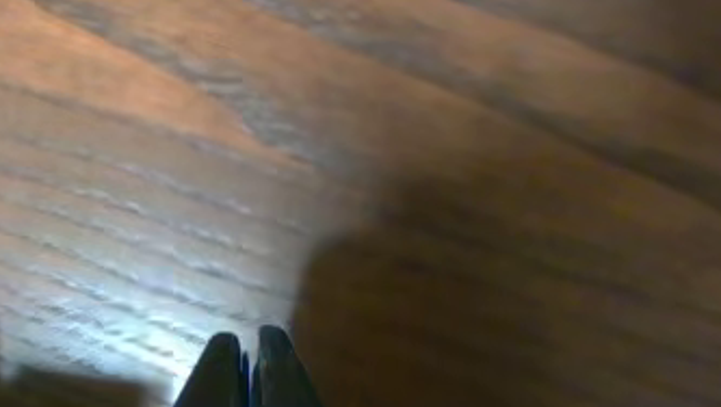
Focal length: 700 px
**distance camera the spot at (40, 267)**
I'd estimate 11.9 cm.

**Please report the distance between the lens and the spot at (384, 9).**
Approximately 11.6 cm.

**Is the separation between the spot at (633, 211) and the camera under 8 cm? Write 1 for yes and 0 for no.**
0

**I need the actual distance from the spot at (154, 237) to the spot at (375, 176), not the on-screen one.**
3.9 cm or so.

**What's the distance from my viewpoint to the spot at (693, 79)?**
About 11.5 cm from the camera.

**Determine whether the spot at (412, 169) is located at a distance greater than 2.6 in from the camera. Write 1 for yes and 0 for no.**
1

